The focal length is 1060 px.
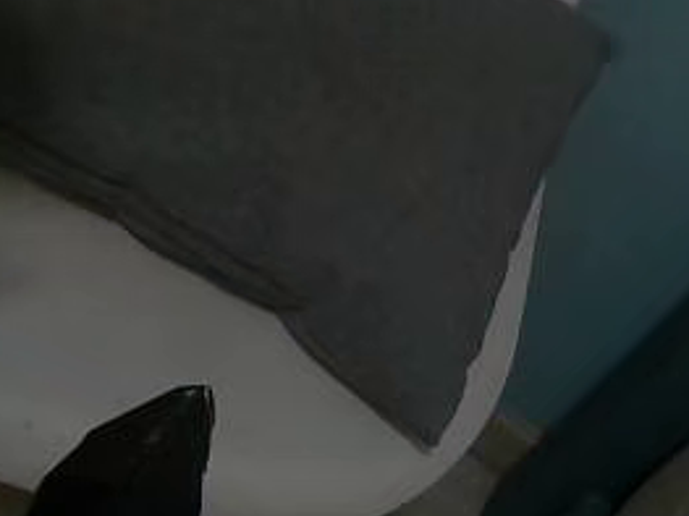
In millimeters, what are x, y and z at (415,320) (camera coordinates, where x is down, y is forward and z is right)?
(29, 484, 33)

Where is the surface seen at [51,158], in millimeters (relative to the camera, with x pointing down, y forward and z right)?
(-46, 501, -135)

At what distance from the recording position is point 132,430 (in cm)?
10.2

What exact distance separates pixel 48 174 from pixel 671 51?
1.499ft

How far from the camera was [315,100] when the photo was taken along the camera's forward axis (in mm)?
490

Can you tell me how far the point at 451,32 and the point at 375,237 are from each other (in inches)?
5.05

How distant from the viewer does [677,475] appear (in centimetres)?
71.8

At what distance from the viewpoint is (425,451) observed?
1.654 feet

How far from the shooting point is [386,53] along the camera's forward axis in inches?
20.17

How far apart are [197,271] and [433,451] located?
14.5 cm

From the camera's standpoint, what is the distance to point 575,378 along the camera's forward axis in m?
0.94

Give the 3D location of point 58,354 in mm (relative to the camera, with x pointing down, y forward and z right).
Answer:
(44, 494, -130)

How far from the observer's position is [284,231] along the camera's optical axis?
19.03 inches

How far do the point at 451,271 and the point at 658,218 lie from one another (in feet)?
1.25

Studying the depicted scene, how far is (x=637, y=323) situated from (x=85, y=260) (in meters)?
0.52

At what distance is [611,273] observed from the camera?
0.86 metres

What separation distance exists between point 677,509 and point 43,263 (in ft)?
1.33

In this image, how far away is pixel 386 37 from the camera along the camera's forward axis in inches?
20.32
